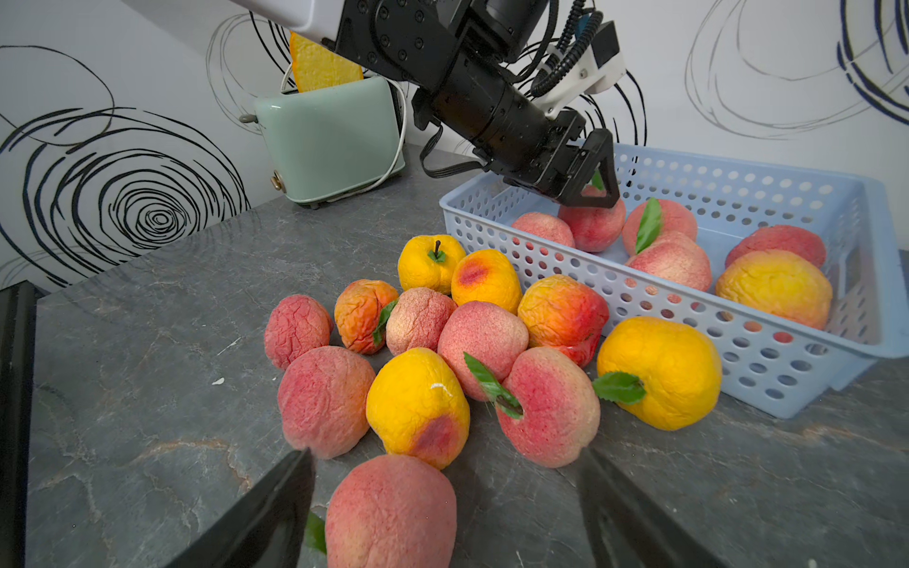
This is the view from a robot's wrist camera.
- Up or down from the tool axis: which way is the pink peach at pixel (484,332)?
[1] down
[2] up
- [1]
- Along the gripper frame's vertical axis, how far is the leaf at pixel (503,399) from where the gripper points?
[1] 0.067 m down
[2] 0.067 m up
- [1]
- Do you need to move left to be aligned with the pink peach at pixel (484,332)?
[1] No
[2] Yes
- [1]
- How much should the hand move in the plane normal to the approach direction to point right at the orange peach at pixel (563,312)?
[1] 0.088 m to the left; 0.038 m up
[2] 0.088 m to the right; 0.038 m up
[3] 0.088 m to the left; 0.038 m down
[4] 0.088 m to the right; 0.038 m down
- [4]
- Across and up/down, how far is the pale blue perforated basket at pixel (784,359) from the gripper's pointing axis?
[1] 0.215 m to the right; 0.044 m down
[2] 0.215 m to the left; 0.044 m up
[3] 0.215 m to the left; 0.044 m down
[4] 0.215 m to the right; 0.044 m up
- [1]
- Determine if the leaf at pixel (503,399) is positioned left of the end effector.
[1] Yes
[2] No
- [2]
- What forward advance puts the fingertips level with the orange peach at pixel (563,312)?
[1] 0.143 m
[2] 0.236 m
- [1]
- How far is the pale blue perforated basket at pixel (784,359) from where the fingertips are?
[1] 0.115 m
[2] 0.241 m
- [2]
